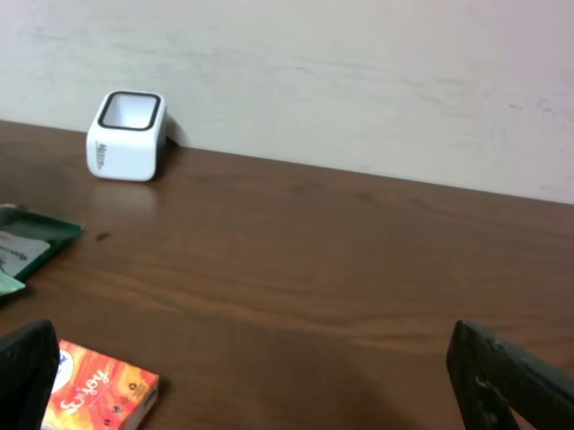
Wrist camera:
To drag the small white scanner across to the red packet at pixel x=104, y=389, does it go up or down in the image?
down

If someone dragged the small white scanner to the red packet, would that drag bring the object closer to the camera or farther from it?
closer

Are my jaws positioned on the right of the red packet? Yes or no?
yes

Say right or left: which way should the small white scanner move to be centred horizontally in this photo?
right

